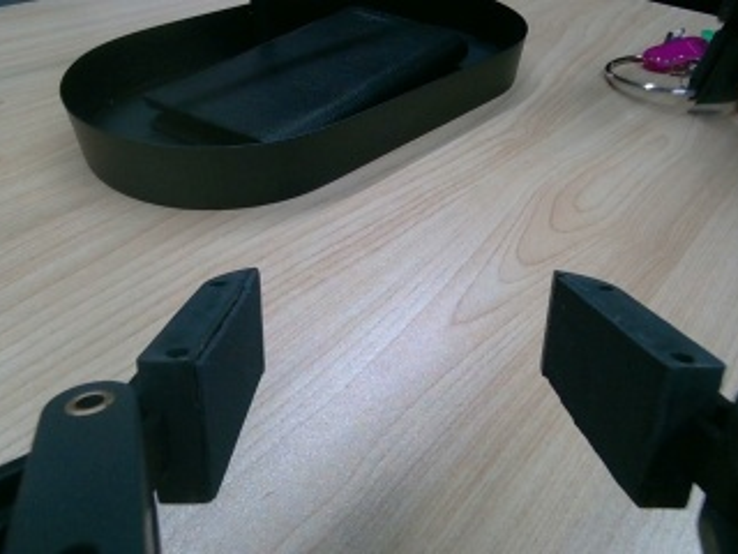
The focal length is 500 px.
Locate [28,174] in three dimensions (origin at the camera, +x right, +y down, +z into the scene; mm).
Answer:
(-161, -48, 231)

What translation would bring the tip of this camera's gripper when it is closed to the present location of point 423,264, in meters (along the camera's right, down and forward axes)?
(0.015, -0.013, 0.088)

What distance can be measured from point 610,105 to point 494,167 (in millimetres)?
118

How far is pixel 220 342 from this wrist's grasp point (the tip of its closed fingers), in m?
0.049

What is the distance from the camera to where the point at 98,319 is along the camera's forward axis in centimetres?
17.1

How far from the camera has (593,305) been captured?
0.274ft

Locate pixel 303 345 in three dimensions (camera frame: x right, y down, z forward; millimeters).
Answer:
(-22, 23, 169)

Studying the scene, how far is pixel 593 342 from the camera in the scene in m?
0.083

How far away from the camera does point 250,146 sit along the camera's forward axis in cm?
20.3

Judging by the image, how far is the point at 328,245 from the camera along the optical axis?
20.7cm

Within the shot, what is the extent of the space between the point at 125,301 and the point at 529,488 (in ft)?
0.481

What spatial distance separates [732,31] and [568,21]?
0.560 feet

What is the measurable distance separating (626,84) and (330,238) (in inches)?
10.16

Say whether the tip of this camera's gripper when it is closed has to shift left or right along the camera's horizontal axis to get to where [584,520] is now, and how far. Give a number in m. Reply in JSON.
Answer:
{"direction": "right", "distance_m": 0.050}

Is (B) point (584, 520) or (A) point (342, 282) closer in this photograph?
(B) point (584, 520)

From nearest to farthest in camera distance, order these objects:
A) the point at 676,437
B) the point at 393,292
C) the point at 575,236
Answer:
the point at 676,437 → the point at 393,292 → the point at 575,236

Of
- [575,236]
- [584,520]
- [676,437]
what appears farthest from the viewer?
[575,236]

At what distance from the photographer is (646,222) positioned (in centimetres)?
22.9

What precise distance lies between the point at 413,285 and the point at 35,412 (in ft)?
0.428

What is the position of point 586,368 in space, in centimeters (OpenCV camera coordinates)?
(3.7, 1.5, 8.6)

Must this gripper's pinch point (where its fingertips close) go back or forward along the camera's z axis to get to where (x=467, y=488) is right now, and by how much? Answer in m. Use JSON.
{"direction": "forward", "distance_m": 0.024}

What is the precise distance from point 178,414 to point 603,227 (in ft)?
0.680

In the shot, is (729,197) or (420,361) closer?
(420,361)

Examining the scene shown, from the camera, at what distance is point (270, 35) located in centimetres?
33.6

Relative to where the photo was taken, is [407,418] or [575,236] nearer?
[407,418]

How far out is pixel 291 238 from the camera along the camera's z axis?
20.9cm

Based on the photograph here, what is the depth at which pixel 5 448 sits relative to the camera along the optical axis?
13.7cm
